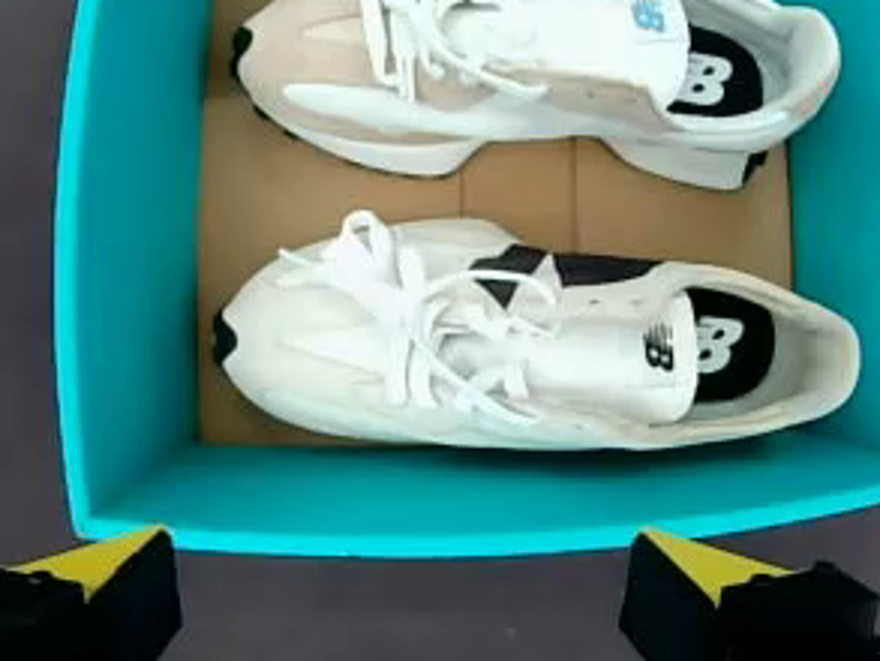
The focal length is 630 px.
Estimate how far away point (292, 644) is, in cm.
34.1
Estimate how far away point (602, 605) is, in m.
0.34
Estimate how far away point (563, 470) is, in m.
0.27
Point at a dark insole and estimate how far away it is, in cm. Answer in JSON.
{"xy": [725, 73], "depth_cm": 28.5}
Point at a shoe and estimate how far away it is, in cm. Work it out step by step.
Pixel: (452, 335)
Edge pixels: (527, 449), (543, 252)
Apparent size = √((543 − 527)² + (449 − 252)²) = 198 px
Physical size ≈ 8.2 cm
Distance from the camera = focal length × physical size ÷ apparent size = 630 × 8.2 ÷ 198 = 26.1 cm
